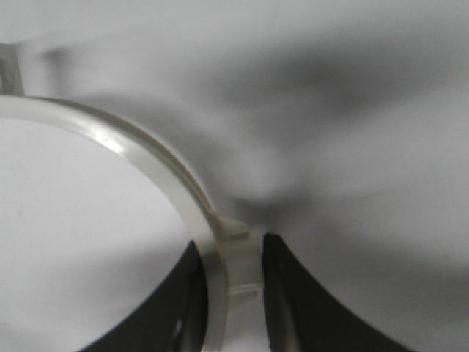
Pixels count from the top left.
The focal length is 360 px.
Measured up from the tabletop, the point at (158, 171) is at 3.4 cm.
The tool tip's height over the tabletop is 1.8 cm.
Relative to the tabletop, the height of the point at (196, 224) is 3.6 cm.
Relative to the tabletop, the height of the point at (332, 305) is 6.0 cm.
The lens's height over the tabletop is 12.9 cm.
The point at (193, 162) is 0.0 cm above the tabletop.
